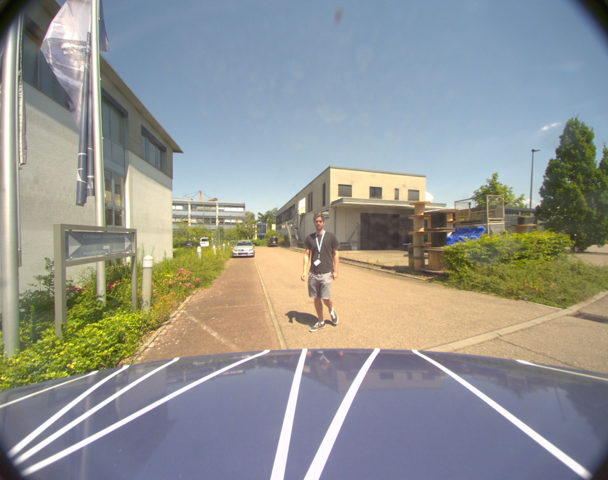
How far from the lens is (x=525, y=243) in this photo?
7.02m

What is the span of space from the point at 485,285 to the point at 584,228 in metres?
15.9

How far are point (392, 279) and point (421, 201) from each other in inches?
843

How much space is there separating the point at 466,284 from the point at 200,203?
53162 mm

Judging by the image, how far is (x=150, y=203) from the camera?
13.6m

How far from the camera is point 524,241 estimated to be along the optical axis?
729cm

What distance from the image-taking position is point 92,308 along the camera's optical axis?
10.8ft

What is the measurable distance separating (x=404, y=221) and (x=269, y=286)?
22.4 meters

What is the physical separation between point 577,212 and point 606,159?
366 cm

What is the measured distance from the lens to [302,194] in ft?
113

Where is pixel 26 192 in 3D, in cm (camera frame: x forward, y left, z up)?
(636, 830, 149)

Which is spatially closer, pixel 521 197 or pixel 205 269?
pixel 205 269

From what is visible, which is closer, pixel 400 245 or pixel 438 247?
pixel 438 247

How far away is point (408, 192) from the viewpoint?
1000 inches

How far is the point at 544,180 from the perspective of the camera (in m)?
16.0

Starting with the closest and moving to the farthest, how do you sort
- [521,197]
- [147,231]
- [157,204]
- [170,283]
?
1. [170,283]
2. [147,231]
3. [157,204]
4. [521,197]

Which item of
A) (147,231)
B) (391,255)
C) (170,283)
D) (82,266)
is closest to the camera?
(82,266)

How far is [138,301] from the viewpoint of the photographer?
412 centimetres

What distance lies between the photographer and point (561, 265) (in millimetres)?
7093

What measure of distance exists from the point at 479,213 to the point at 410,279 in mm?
3492

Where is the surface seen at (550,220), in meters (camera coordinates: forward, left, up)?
(15.21, -17.50, 1.54)

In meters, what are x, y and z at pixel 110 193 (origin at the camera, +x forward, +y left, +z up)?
(10.17, 9.26, 2.33)
